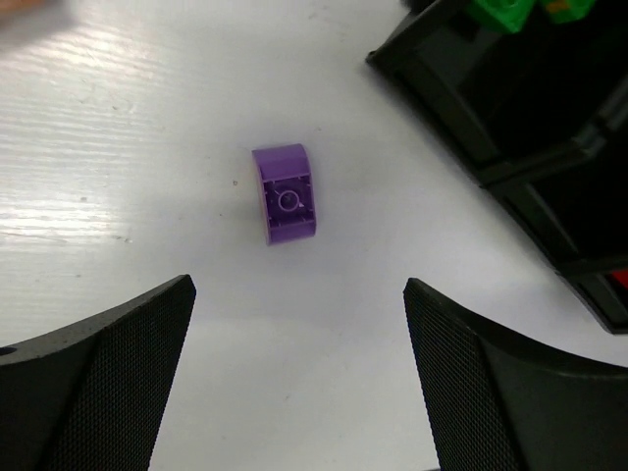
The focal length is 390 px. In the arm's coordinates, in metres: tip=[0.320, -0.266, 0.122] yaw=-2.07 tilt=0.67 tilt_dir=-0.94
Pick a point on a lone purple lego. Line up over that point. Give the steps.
Lone purple lego: pixel (286, 192)
Where the gripper would land: (250, 217)
Error right in the picture ≈ 0.019 m
Error up in the picture ≈ 0.019 m
Picture right, in the arm's axes = (cos(yaw), sin(yaw)) = (cos(-2.07), sin(-2.07)) = (-0.479, -0.878)
Picture up, in the arm's axes = (-sin(yaw), cos(yaw)) = (0.878, -0.479)
Move = error right · picture right + error up · picture up = 0.019 · (-0.479, -0.878) + 0.019 · (0.878, -0.479) = (0.008, -0.026) m
Goal = tip + move = (0.320, -0.266) + (0.008, -0.026) = (0.328, -0.292) m
Distance to move = √(0.008² + (-0.026)²) = 0.027 m
Lined up before moving (within 0.02 m)? 0.027 ≥ 0.02, so no
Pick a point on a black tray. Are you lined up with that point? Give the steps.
Black tray: pixel (442, 88)
Where the gripper would land: (250, 217)
Error right in the picture ≈ 0.108 m
Error up in the picture ≈ 0.080 m
Picture right, in the arm's axes = (cos(yaw), sin(yaw)) = (cos(-2.07), sin(-2.07)) = (-0.479, -0.878)
Picture up, in the arm's axes = (-sin(yaw), cos(yaw)) = (0.878, -0.479)
Move = error right · picture right + error up · picture up = 0.108 · (-0.479, -0.878) + 0.080 · (0.878, -0.479) = (0.019, -0.133) m
Goal = tip + move = (0.320, -0.266) + (0.019, -0.133) = (0.339, -0.399) m
Distance to move = √(0.019² + (-0.133)²) = 0.134 m
Lined up (within 0.02 m)? 0.134 ≥ 0.02, so no
